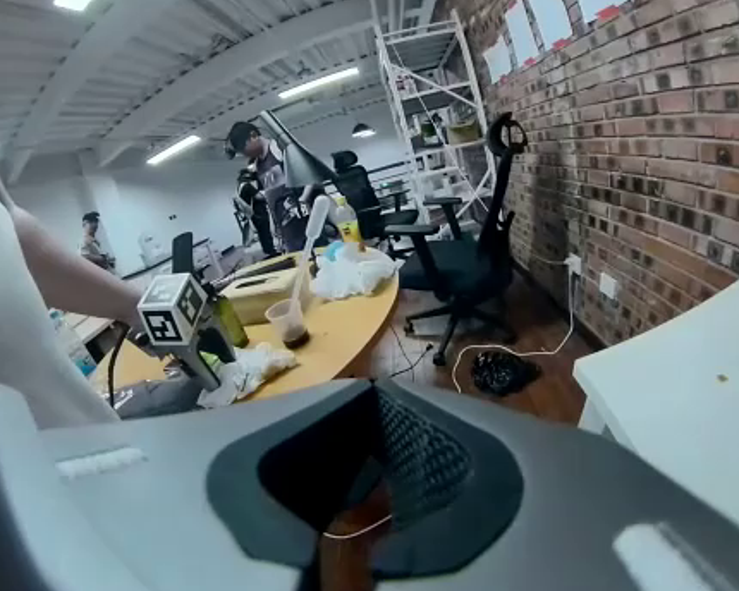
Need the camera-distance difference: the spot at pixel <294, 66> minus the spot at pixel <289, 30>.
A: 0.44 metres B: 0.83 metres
B
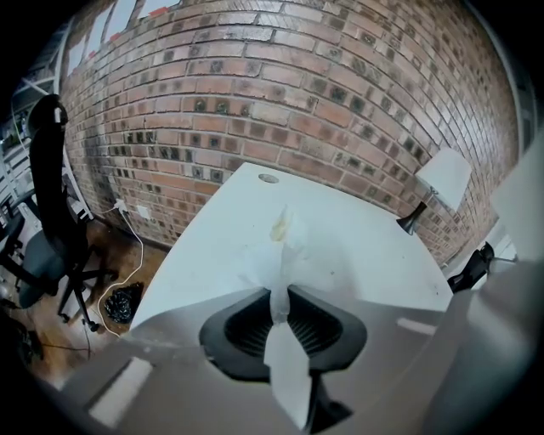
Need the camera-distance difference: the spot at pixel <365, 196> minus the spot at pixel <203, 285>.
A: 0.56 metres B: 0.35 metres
B
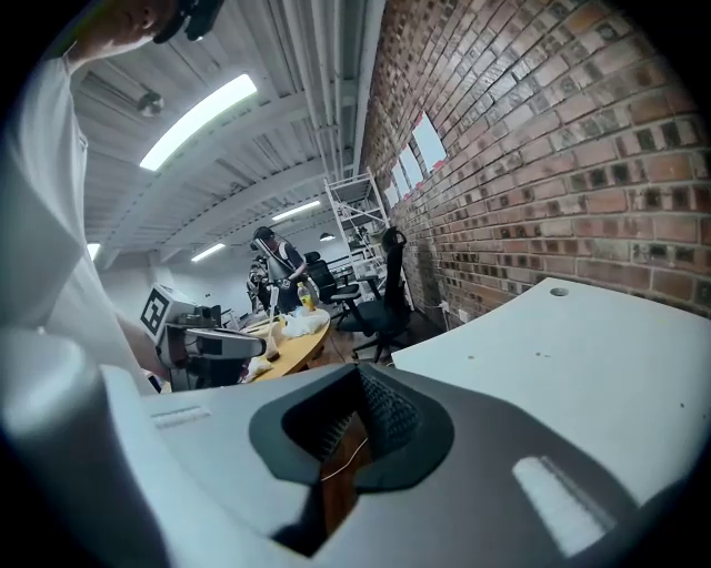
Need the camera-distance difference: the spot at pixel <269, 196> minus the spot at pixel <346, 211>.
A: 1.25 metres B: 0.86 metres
B
